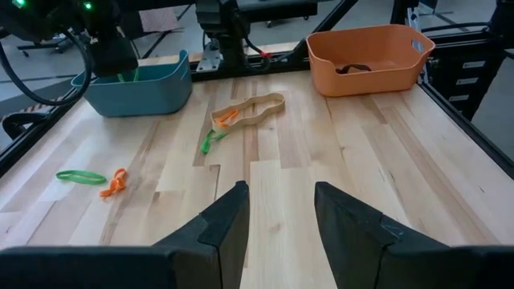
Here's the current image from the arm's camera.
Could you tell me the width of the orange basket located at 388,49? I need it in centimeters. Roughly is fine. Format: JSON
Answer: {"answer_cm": 19}
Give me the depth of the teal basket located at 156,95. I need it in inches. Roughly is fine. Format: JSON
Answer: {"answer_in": 18}
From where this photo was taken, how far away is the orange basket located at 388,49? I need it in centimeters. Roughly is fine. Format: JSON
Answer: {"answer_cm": 54}
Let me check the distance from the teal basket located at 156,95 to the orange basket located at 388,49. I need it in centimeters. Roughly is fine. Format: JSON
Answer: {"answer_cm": 47}
